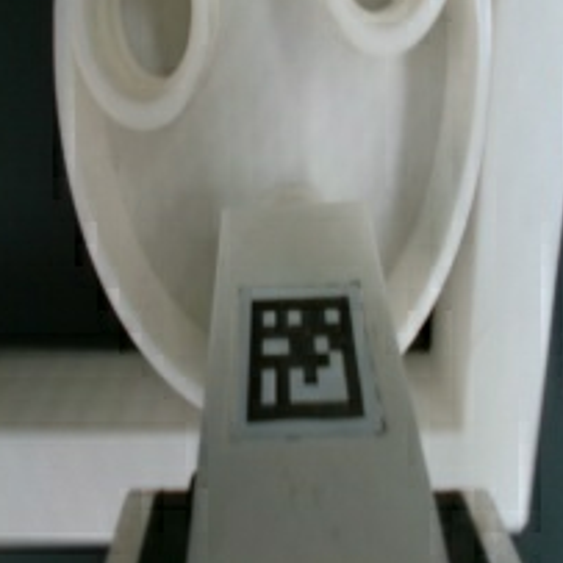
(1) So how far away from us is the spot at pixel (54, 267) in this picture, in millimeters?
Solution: I'd say 142 mm.
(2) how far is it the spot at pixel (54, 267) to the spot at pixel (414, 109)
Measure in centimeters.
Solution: About 11.4 cm, straight-line.
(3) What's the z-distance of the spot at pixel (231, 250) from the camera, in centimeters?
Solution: Looks like 9.4 cm.
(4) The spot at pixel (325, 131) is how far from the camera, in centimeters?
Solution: Close to 12.2 cm.
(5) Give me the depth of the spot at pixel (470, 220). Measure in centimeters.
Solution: The camera is 11.3 cm from the spot at pixel (470, 220).
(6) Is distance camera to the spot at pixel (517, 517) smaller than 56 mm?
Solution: No
